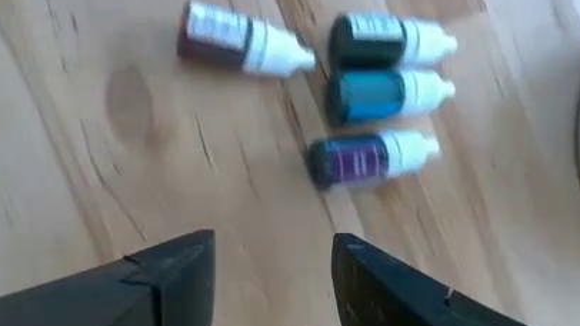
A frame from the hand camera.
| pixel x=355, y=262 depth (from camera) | 9cm |
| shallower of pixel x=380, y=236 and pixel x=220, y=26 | Pixel x=220, y=26 |
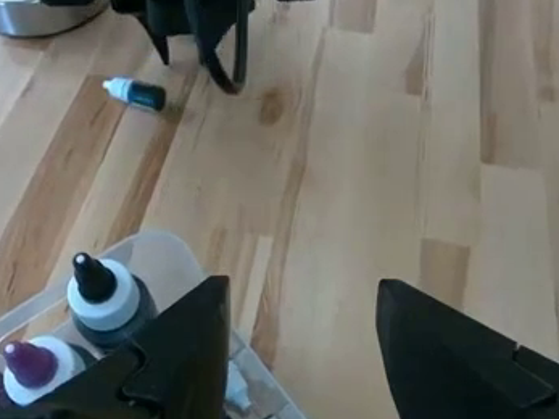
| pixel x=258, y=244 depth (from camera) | 34cm |
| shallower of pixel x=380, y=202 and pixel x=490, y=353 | Pixel x=490, y=353 |
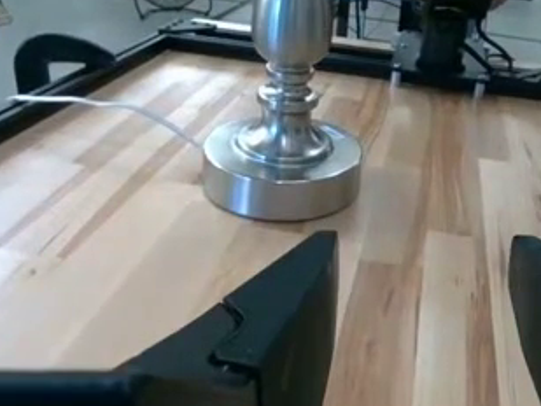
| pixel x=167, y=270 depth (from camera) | 37cm |
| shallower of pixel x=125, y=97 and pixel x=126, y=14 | Pixel x=125, y=97 |
